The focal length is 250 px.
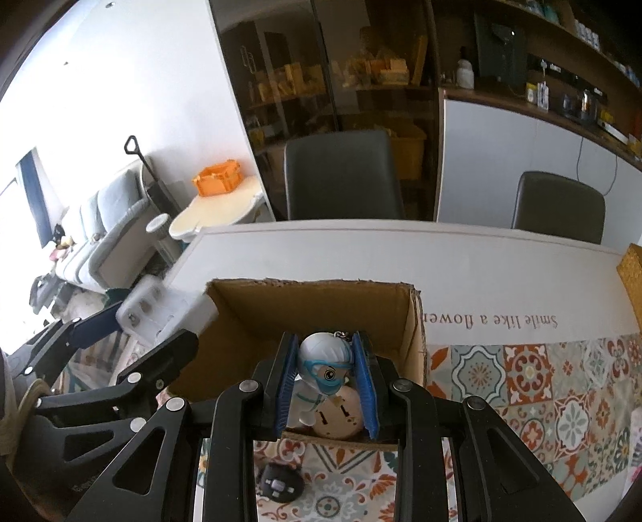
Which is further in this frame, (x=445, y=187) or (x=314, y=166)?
(x=445, y=187)

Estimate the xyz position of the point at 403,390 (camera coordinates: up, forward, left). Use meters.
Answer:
(-0.038, 0.073, -0.026)

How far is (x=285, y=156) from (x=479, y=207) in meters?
0.796

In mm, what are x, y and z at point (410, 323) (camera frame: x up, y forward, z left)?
(-48, 238, -87)

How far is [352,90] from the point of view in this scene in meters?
0.784

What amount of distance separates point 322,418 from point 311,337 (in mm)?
187

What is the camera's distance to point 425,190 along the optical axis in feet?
3.495

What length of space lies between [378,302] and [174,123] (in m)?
1.854

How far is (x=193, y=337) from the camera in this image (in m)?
0.119

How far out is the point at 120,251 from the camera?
1.379 m

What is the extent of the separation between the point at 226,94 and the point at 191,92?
277 millimetres

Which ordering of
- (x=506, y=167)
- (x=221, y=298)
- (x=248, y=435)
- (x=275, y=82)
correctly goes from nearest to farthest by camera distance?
1. (x=248, y=435)
2. (x=221, y=298)
3. (x=506, y=167)
4. (x=275, y=82)

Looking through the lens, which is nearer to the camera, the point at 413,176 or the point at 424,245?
the point at 424,245

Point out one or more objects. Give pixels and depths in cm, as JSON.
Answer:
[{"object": "white figurine", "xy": [321, 370], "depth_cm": 10.0}]

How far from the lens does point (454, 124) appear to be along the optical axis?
65.8 centimetres

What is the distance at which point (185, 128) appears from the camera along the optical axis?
1.276m

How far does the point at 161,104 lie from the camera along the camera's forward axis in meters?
1.130

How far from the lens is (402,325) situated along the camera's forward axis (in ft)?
0.898
